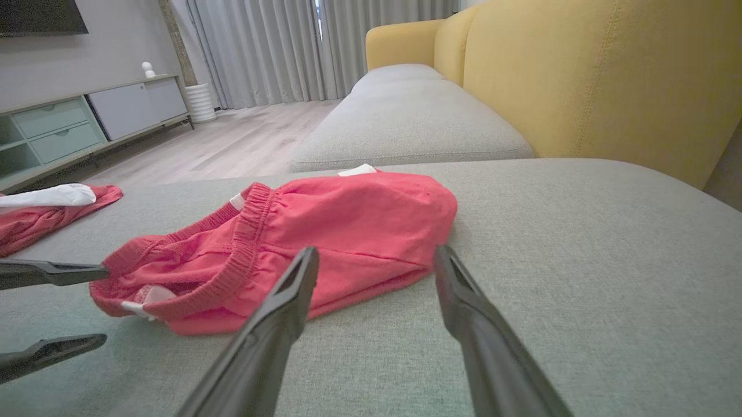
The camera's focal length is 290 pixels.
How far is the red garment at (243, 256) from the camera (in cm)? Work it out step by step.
Actual size ≈ 26.8 cm
Edges: (91, 283), (452, 221)
Size in the image = √((452 - 91)² + (283 - 221)²) = 366 px
Depth = focal length × actual size / size in the image = 290 × 26.8 / 366 = 21.2 cm
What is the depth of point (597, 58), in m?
0.457
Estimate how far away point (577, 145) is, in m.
0.533
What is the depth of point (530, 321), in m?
0.181
